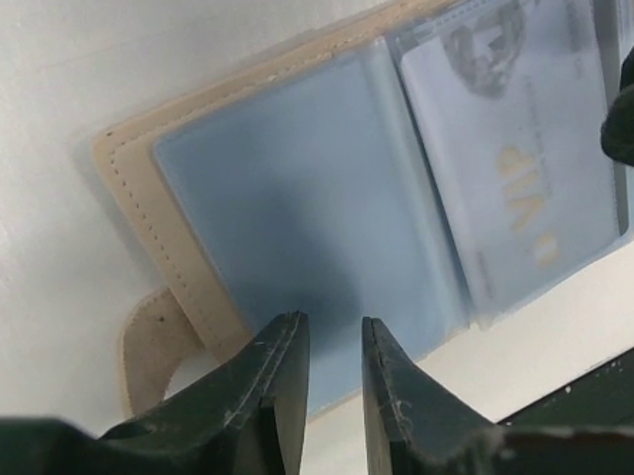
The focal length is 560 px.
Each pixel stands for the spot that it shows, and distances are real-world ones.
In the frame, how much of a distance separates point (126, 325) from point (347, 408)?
0.08 metres

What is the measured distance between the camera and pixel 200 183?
0.13 meters

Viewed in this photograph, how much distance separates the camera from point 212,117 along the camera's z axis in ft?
0.42

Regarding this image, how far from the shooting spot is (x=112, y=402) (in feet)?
0.49

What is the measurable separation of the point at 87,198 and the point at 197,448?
84 millimetres

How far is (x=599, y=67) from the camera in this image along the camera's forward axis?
0.15 m

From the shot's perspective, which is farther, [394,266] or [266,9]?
[394,266]

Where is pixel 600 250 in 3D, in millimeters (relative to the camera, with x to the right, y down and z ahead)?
(93, 4, 178)

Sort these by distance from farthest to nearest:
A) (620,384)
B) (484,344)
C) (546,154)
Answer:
(620,384)
(484,344)
(546,154)

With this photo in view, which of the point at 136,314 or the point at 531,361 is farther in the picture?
the point at 531,361

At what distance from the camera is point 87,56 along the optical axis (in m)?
0.12

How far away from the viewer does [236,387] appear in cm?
9.2

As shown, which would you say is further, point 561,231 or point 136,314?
point 561,231

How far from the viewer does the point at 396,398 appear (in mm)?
86

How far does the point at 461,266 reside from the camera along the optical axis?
16.5 centimetres

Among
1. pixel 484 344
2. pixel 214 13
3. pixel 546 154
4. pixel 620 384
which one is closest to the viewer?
pixel 214 13

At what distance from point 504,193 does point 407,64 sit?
4.6cm

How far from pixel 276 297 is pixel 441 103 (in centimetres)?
6.6

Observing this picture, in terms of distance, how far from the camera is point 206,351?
15.2 centimetres

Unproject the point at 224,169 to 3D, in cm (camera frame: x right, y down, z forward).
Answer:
(-2.1, -1.6, 13.3)

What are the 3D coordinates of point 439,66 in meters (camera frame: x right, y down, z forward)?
(0.030, -0.042, 0.138)

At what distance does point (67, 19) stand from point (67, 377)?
0.09 m

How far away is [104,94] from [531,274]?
0.423 feet
